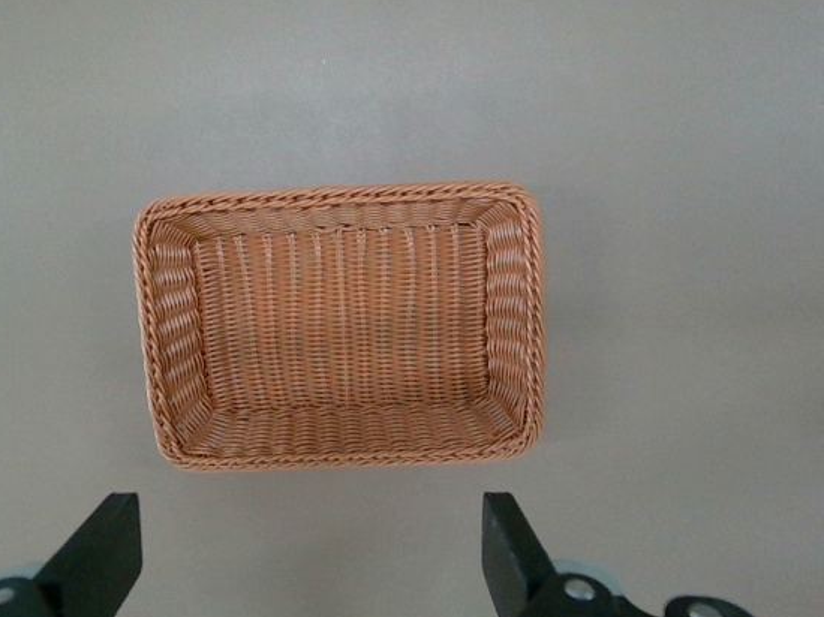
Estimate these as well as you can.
Question: What is the distance that the fingertips are from the brown basket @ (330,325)? Give it in centimetres. Round it. Answer in a sentence.
Answer: The gap between the jaw tips and the brown basket is about 39 centimetres.

